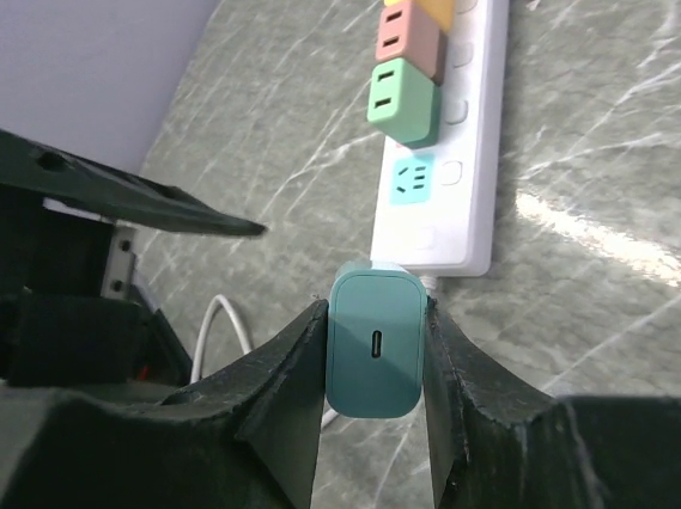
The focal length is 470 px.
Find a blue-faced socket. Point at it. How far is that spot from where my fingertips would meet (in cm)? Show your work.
Where the fingertips would meet: pixel (375, 311), depth ≈ 14.9 cm
Blue-faced socket: pixel (414, 182), depth ≈ 31.2 cm
Forward = object depth − fingertip depth = 31.2 − 14.9 = 16.3 cm
Right of the fingertips ≈ 2.0 cm
Down from the fingertips ≈ -6.5 cm
Distance = √(forward² + right² + down²) = √(16.3² + 2.0² + (-6.5)²) = 17.7 cm
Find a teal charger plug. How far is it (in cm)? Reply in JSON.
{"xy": [375, 357], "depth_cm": 13.4}
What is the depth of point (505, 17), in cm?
32.1
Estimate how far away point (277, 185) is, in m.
0.461
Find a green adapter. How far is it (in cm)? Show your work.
Position in the image: (405, 98)
Opposite edges: (400, 143), (407, 59)
Apparent span = √((407 − 400)² + (143 − 59)²) = 84 px
Real span ≈ 5.0 cm
Depth = focal length × real span ÷ apparent span = 470 × 5.0 ÷ 84 = 28.0 cm
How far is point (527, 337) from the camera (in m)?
0.273
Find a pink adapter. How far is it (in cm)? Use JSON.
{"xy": [409, 35], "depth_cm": 28.4}
